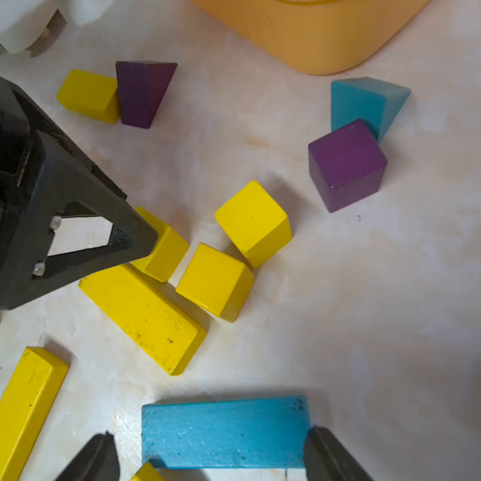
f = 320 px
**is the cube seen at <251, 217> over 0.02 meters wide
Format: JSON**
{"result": true}

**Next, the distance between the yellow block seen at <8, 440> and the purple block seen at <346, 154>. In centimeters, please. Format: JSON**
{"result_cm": 25.6}

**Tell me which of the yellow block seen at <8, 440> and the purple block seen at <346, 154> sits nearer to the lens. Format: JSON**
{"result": "purple block"}

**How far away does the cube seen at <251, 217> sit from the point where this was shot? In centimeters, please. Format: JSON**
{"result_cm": 17.2}

